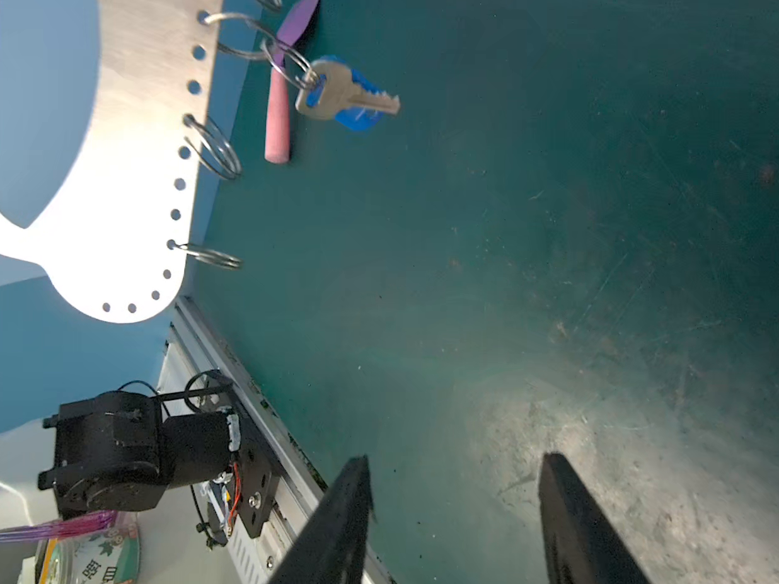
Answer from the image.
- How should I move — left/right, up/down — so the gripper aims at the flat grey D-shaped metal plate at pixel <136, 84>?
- Needs 0.099 meters to the left and 0.066 meters up to point at the flat grey D-shaped metal plate at pixel <136, 84>.
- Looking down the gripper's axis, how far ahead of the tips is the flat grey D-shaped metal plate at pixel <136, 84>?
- Looks like 0.080 meters.
